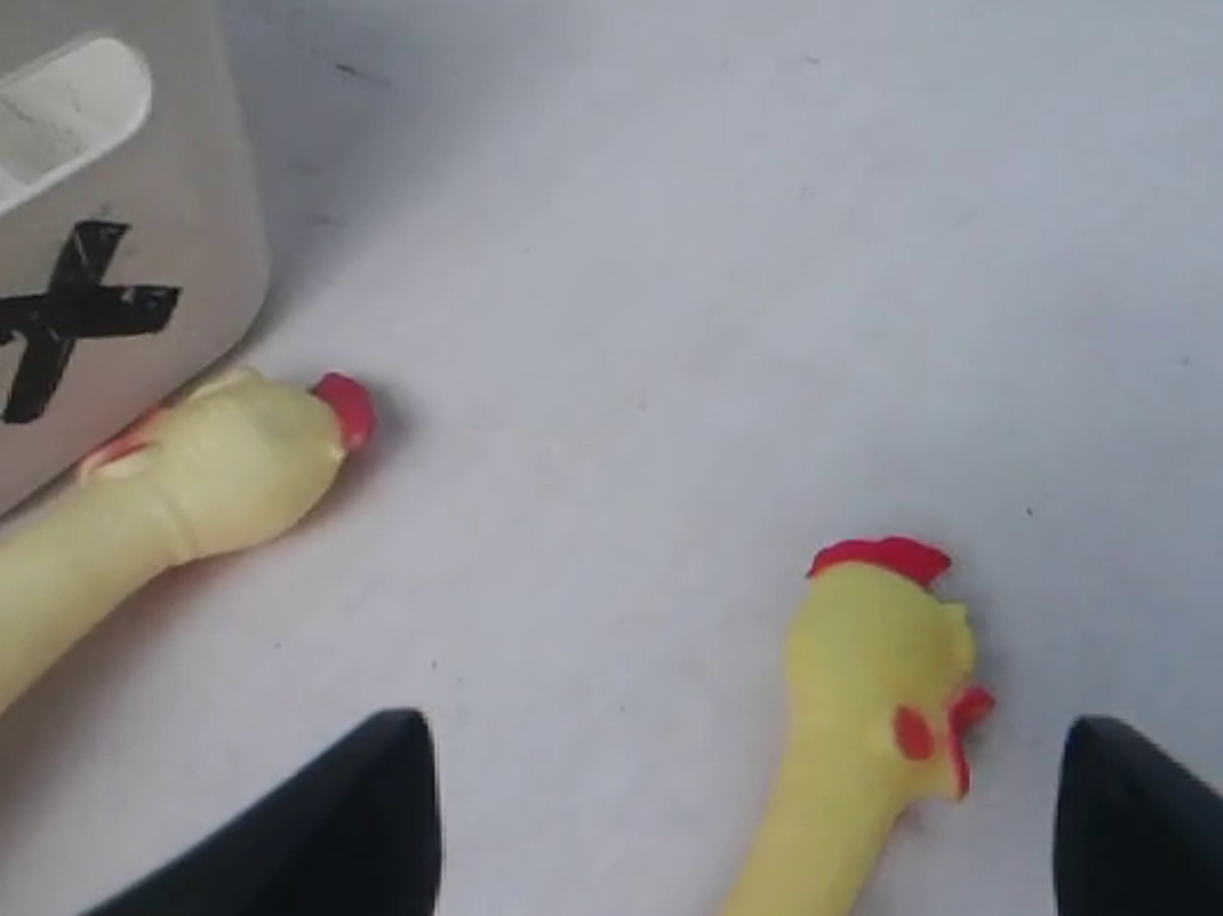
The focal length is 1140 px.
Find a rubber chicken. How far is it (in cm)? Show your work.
Position in the image: (215, 475)
Edges: (114, 441), (190, 560)
Size in pixels = sqrt((190 - 114)^2 + (560 - 441)^2) = 141 px
Physical size ≈ 3.7 cm
Depth = focal length * physical size / size in pixels = 1140 * 3.7 / 141 = 29.9 cm
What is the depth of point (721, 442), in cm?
35.7
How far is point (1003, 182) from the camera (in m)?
0.45
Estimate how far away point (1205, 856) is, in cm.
8.8
